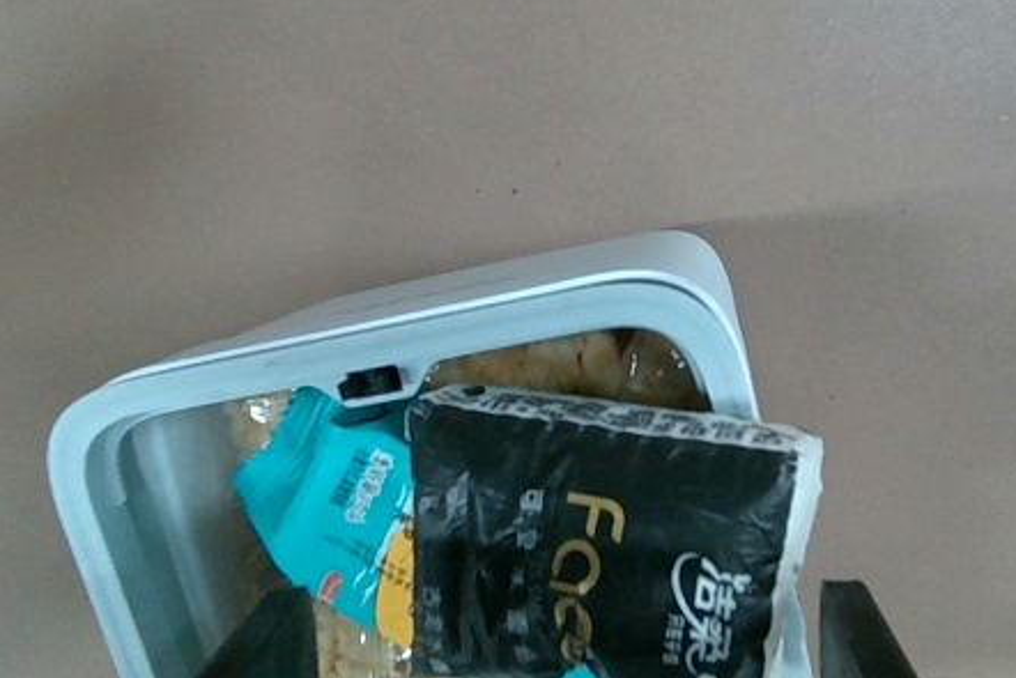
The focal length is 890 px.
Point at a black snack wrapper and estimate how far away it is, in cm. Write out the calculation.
Location: (614, 538)
Edge pixels: (418, 532), (793, 602)
Apparent span = sqrt((793 - 418)**2 + (602 - 532)**2) = 381 px
True span ~ 7.3 cm
Distance from the camera = focal length * true span / apparent span = 890 * 7.3 / 381 = 17.1 cm
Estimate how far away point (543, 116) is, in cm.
28.1
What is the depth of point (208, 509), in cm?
19.7
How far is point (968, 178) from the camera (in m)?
0.271
